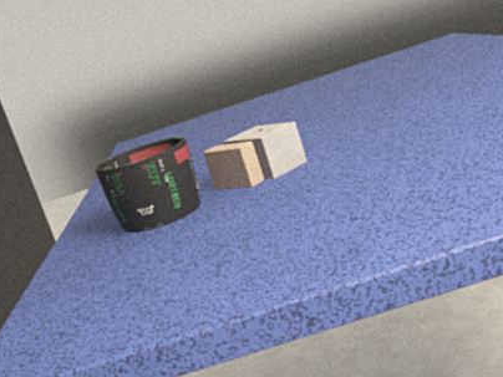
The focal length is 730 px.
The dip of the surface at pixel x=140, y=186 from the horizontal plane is 87°.
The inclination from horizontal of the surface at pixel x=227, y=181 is 90°.
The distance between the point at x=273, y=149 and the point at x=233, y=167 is 53mm.
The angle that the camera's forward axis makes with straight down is 76°.
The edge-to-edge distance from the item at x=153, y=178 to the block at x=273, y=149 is 62mm.
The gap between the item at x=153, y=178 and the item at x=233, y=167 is 26mm.
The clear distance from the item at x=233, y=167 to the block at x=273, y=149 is 5mm.
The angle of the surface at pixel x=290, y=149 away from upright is 0°.
